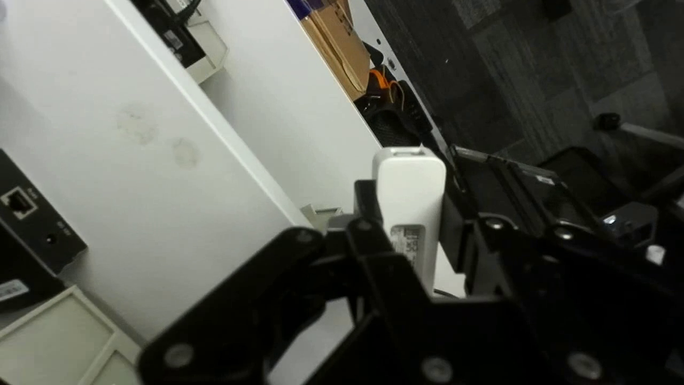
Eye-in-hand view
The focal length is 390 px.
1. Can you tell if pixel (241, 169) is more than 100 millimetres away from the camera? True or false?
true
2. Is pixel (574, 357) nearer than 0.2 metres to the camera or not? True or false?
true
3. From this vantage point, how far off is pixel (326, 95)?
about 57.4 centimetres
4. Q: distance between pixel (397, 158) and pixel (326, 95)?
about 44.1 centimetres
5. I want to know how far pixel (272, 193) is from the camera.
about 23.5 centimetres
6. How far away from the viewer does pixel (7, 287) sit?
about 24.5 centimetres
